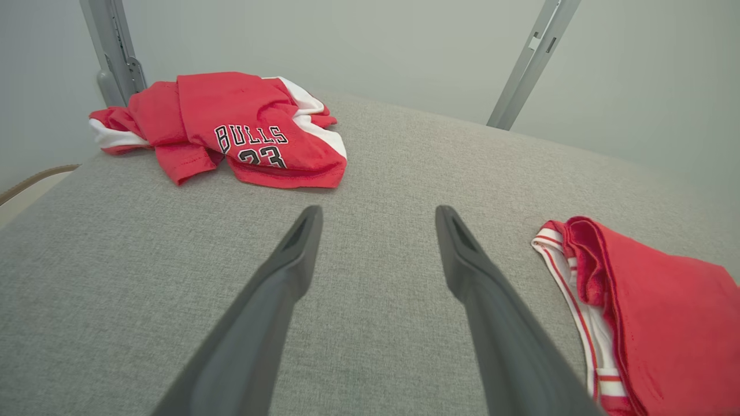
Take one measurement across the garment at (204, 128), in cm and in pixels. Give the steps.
Physical span ≈ 23.4 cm
Edges: (90, 125), (334, 132)
Apparent span = √((334 − 90)² + (132 − 125)²) = 244 px
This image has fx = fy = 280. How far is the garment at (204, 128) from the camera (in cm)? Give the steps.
Depth = focal length × physical span / apparent span = 280 × 23.4 / 244 = 26.9 cm
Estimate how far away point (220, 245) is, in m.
0.207
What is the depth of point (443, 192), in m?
0.295
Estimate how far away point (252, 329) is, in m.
0.061
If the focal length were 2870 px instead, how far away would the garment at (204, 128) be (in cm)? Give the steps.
Depth = focal length × physical span / apparent span = 2870 × 23.4 / 244 = 275.2 cm
